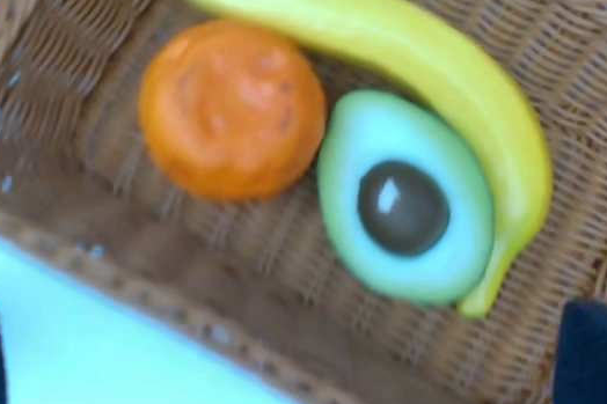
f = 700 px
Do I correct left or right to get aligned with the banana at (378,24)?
Right.
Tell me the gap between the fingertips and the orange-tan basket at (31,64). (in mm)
Roughly 190 mm.
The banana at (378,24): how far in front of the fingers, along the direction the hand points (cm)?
Roughly 17.8 cm.
